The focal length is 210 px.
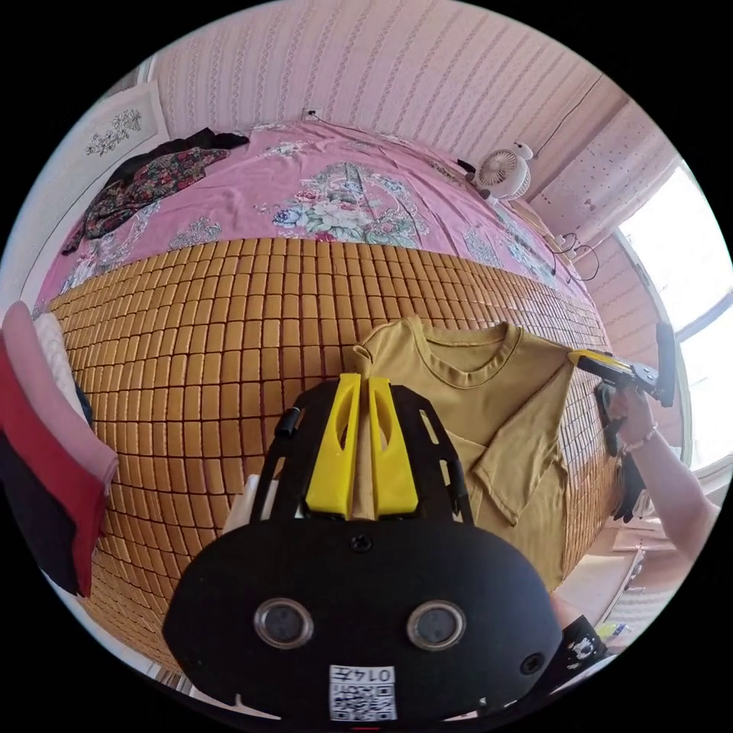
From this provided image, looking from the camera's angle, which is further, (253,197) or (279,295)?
(253,197)

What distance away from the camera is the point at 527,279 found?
0.471m

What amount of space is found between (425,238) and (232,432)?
0.468 metres

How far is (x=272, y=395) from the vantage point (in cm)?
22.1

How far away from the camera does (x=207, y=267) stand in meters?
0.244

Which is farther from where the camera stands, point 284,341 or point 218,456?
point 284,341

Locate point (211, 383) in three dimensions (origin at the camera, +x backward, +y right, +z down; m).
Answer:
(-0.204, -0.178, 0.012)

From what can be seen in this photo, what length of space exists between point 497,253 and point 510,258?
0.196ft

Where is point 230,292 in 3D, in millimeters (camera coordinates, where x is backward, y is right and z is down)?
(-242, -187, -108)

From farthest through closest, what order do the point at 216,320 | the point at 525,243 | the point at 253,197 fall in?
1. the point at 525,243
2. the point at 253,197
3. the point at 216,320

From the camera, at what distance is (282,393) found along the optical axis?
22.5cm

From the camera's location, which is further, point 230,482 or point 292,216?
point 292,216

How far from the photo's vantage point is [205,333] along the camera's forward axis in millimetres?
218

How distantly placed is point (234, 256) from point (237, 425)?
250 millimetres

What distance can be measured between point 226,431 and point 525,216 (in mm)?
1318

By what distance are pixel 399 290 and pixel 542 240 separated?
3.014 ft

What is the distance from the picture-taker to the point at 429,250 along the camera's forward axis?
0.376m

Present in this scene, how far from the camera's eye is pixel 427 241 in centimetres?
38.4

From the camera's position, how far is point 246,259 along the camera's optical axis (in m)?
0.264

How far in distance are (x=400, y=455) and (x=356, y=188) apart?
56.4cm

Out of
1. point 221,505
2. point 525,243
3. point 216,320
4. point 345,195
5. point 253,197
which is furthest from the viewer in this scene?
point 525,243

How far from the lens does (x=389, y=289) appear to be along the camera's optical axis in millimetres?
313

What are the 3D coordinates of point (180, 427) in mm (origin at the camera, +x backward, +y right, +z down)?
(-179, -209, 60)
